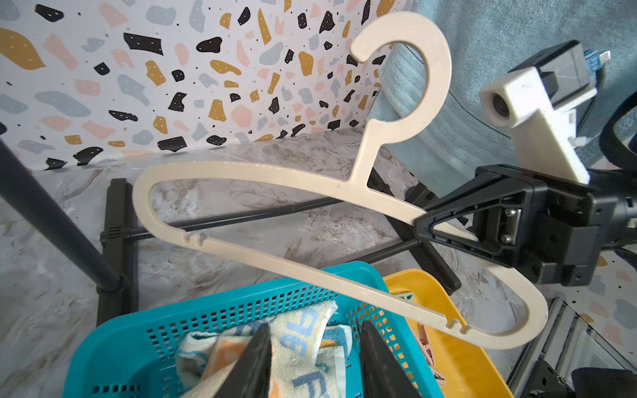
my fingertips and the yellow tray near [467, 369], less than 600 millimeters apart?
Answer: yep
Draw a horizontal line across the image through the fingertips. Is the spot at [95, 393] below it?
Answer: yep
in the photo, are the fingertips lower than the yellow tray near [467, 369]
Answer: nope
